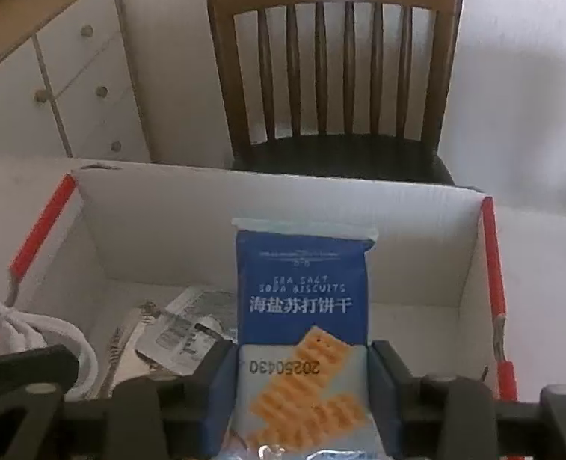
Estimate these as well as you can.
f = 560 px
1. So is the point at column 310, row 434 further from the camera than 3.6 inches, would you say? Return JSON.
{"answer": true}
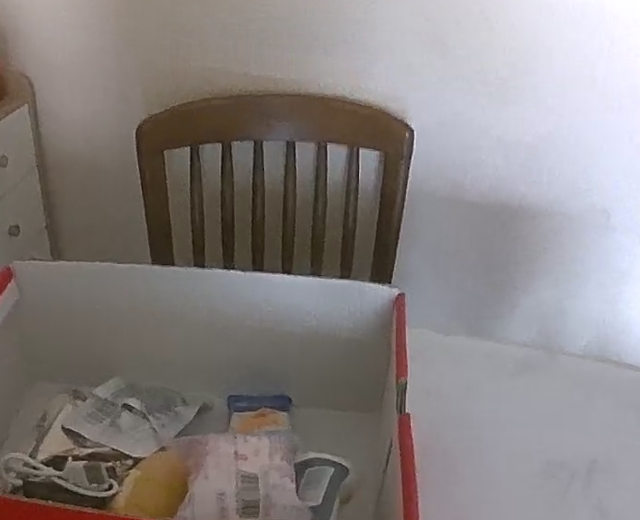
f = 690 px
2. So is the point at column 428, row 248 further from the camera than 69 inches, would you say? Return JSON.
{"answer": false}
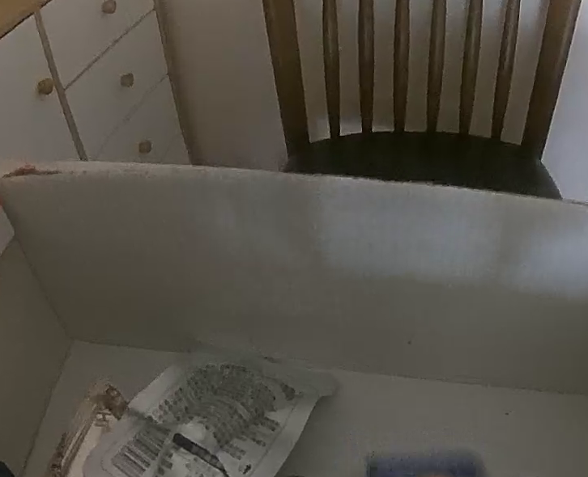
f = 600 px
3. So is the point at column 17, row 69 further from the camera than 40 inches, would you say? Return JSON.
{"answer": false}
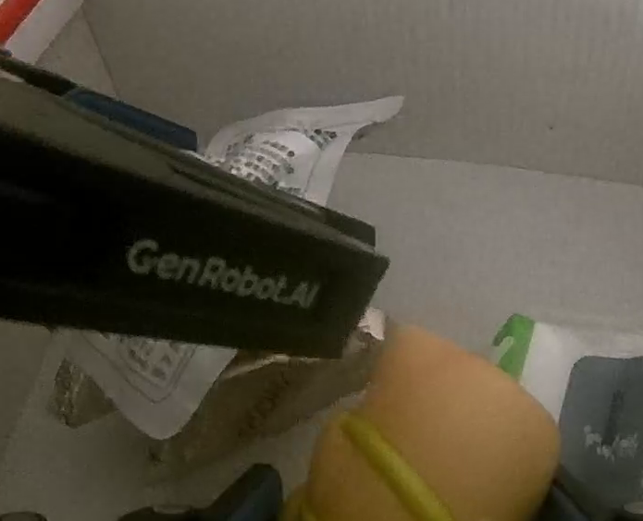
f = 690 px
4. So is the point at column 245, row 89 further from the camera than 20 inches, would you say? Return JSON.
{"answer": false}
